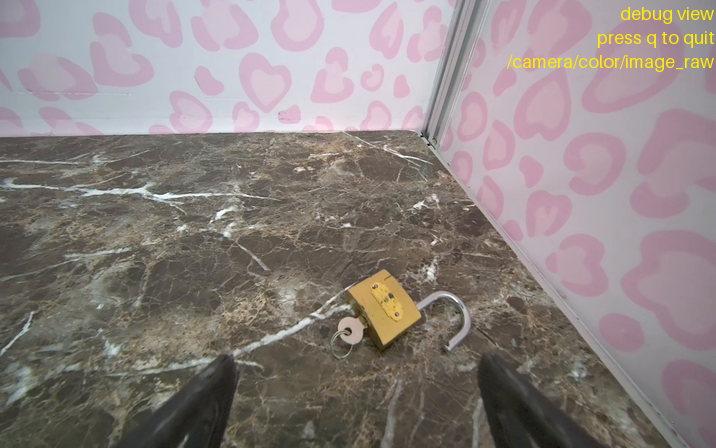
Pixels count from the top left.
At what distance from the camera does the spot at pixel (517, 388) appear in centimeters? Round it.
Depth: 7 cm.
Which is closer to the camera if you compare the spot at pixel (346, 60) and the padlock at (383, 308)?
The padlock at (383, 308), I think.
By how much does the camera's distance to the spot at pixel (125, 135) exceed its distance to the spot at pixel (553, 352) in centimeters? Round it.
The spot at pixel (125, 135) sits 14 cm further back.
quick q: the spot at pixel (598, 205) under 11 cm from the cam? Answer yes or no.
No
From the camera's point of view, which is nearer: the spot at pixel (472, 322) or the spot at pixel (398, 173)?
That's the spot at pixel (472, 322).
